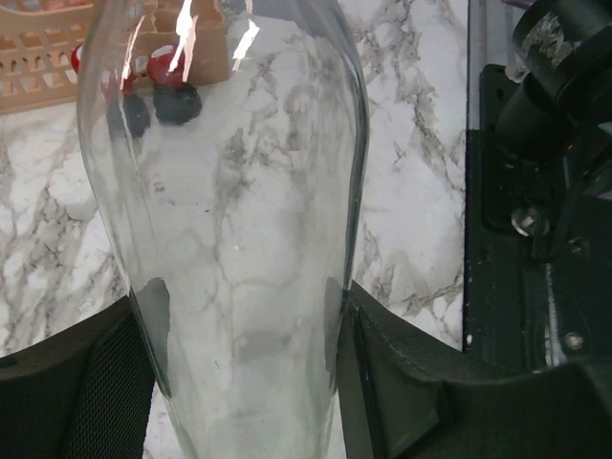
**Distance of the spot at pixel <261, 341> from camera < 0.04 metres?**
no

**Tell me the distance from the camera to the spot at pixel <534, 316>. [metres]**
0.325

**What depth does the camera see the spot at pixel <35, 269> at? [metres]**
0.302

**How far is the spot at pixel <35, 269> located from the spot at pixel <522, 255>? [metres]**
0.387

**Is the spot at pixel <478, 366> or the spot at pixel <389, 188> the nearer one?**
spot at pixel <478, 366>

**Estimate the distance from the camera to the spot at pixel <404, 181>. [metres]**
0.376

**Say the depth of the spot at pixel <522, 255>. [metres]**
0.351

